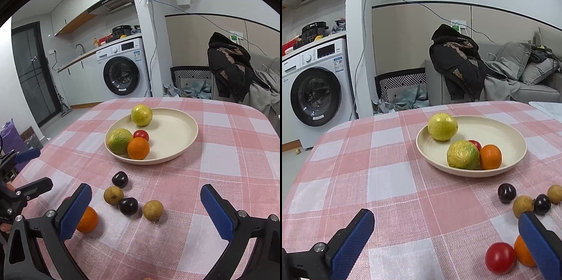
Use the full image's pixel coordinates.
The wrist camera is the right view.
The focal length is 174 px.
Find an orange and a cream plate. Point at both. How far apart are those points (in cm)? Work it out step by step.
Orange: pixel (490, 156), depth: about 24.0 cm
Cream plate: pixel (510, 133), depth: about 33.3 cm
Difference across the image: about 8.4 cm
Depth difference = 33.3 - 24.0 = 9.3 cm
Total distance = sqrt(difference across the image^2 + depth difference^2) = sqrt(8.4^2 + 9.3^2) = 12.5 cm
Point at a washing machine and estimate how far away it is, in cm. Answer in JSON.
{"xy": [319, 94], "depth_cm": 112.2}
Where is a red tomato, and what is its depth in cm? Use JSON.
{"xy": [500, 257], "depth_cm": 13.0}
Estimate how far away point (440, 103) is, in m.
1.21
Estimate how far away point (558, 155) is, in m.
0.30
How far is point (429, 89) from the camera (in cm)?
156.4
